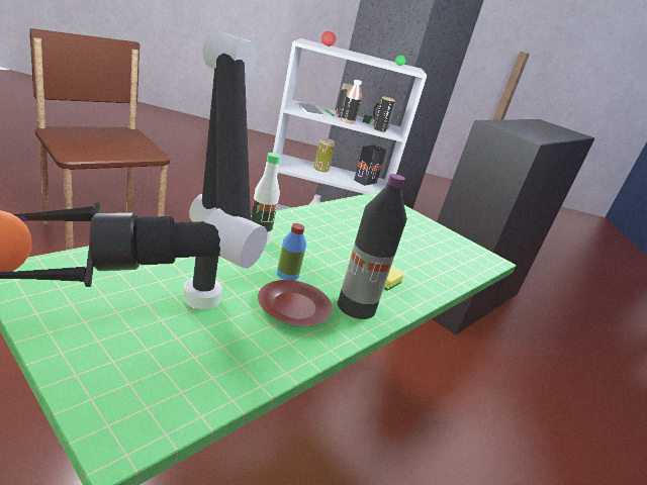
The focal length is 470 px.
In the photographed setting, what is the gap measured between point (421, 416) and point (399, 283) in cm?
72.5

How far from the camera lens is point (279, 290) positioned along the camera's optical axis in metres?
1.02

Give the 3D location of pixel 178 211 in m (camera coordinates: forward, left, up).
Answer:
(2.604, 0.803, 0.171)

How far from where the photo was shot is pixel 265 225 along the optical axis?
1.16m

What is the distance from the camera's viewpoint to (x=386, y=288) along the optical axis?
1130 mm

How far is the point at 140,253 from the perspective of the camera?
0.53m

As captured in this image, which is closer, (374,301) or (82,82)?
(374,301)

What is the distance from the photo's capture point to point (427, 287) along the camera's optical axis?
1.19 metres

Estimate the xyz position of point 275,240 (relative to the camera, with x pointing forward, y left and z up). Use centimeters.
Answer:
(122.7, 12.5, 0.4)

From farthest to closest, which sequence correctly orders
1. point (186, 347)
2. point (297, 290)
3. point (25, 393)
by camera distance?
1. point (25, 393)
2. point (297, 290)
3. point (186, 347)

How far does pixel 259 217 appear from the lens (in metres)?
1.15

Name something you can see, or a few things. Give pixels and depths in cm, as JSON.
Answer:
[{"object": "plate", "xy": [295, 302], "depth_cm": 99.9}, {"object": "bottle", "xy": [267, 196], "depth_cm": 112.4}]

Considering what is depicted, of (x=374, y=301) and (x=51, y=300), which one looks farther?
(x=374, y=301)

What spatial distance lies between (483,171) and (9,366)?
1.81 metres

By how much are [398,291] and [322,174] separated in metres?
1.05

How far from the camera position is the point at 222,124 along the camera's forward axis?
63.6 cm

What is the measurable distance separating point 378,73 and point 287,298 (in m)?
1.94

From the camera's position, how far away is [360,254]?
94.7 centimetres
